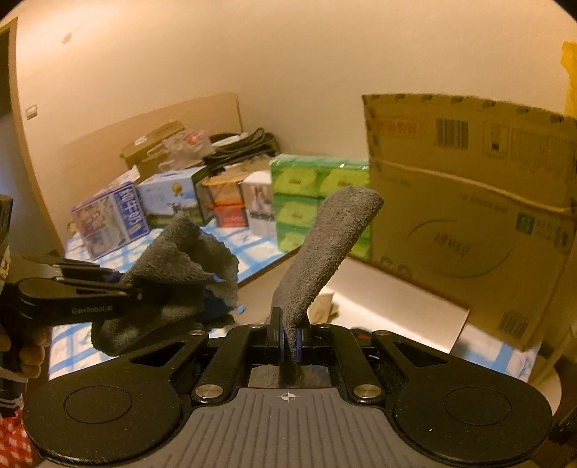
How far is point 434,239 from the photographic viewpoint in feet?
1.419

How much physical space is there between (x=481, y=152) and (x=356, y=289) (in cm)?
34.4

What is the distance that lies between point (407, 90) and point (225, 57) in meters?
1.424

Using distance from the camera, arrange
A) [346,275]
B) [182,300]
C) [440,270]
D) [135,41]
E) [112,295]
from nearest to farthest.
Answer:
[112,295] → [182,300] → [440,270] → [346,275] → [135,41]

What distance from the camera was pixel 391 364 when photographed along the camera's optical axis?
0.070m

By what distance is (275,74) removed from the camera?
1309 millimetres

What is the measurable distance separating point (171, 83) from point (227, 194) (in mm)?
1274

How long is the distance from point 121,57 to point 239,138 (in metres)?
1.066

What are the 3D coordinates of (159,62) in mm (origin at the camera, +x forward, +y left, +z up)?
(1355, 873, 1273)

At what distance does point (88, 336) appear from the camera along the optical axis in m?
0.525

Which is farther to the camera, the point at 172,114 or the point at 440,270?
the point at 172,114

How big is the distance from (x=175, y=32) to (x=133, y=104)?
603 mm

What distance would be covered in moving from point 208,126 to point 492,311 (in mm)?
1916

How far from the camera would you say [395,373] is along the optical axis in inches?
2.61

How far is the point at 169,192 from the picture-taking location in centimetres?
93.1

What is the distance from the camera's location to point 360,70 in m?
0.907

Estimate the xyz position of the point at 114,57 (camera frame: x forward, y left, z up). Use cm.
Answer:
(116.2, 114.7, 126.9)

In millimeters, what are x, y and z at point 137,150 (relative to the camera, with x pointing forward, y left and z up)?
(1333, 879, 578)

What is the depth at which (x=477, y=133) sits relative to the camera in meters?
0.283

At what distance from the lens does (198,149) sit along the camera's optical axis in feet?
4.411

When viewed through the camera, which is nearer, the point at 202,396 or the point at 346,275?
the point at 202,396

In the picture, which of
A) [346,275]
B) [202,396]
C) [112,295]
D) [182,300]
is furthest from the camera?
[346,275]

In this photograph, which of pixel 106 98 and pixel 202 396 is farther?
pixel 106 98
